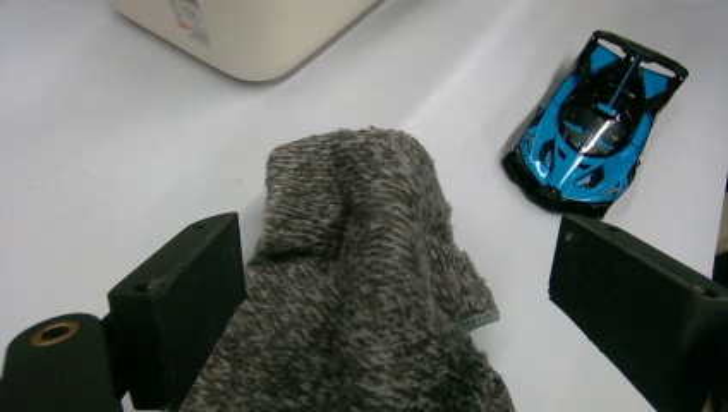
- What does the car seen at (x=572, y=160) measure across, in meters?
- 0.061 m
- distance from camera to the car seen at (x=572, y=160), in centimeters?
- 22.0 cm
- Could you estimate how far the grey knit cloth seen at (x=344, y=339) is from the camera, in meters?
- 0.111 m
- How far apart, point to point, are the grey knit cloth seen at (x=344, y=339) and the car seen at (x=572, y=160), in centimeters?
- 18.2 cm
